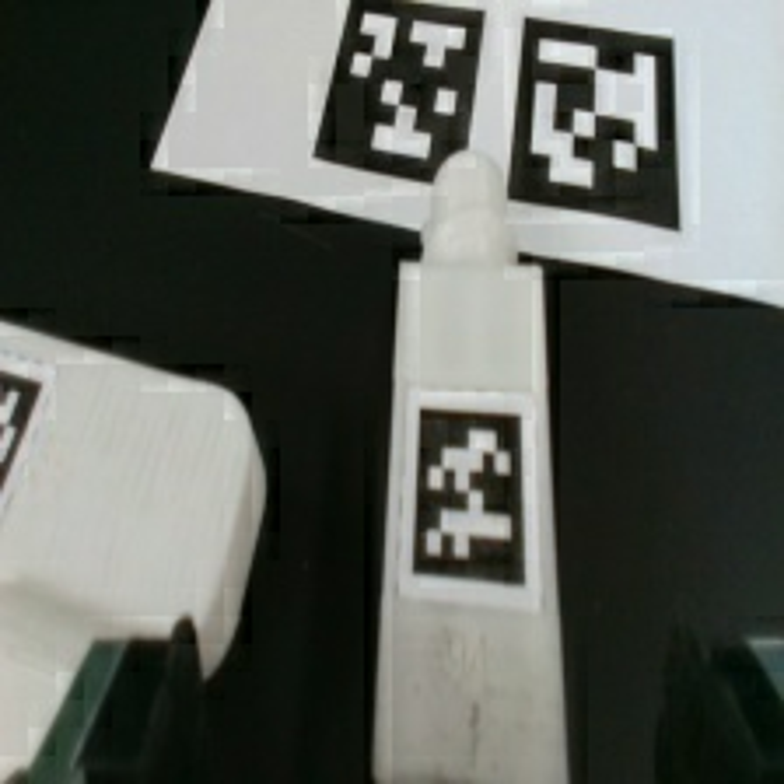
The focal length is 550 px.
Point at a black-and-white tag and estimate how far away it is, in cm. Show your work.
Location: (593, 131)
Edge pixels: (519, 115), (673, 130)
Apparent span = √((673 - 519)² + (130 - 115)²) = 155 px
Real span ≈ 4.5 cm
Depth = focal length × real span / apparent span = 550 × 4.5 / 155 = 16.0 cm
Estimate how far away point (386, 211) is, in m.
0.165
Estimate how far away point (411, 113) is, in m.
0.178
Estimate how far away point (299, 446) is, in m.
0.142
